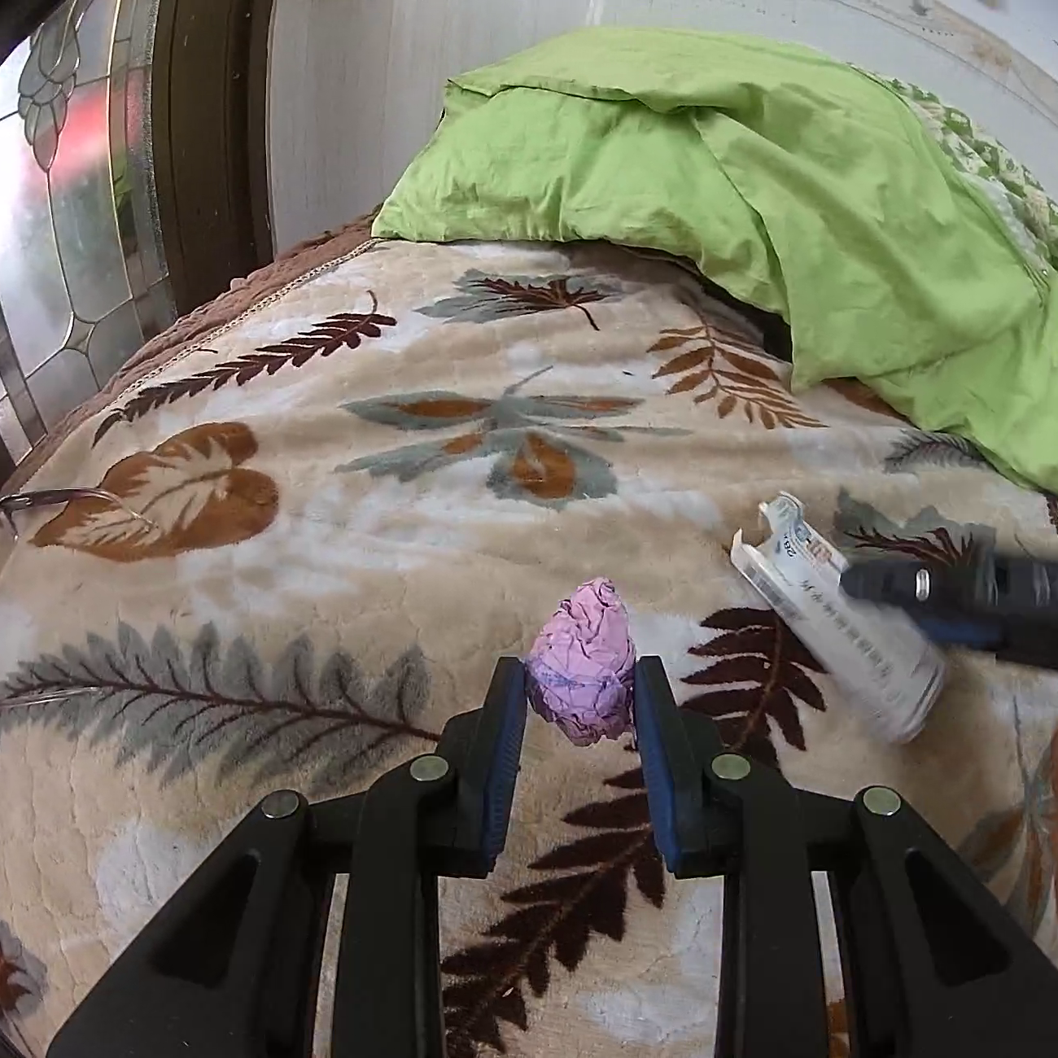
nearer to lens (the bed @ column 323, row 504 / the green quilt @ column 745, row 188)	bed
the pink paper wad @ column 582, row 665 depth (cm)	11.1
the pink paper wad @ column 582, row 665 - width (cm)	2.6
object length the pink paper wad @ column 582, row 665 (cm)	3.8
